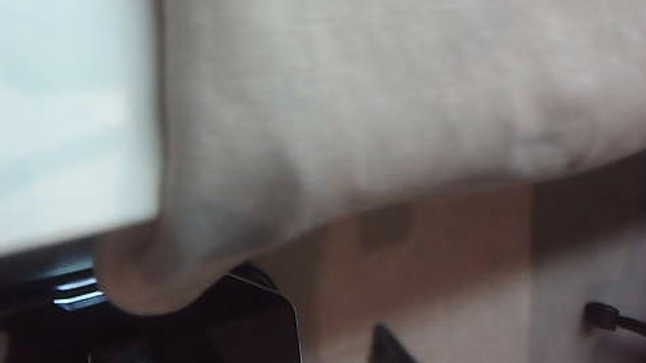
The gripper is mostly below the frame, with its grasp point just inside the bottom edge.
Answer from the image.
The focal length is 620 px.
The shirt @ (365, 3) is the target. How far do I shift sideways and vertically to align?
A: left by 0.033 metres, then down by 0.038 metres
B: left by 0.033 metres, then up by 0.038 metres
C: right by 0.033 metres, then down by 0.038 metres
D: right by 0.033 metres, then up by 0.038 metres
D
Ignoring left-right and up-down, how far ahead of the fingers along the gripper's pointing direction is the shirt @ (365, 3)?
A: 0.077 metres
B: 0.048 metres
B
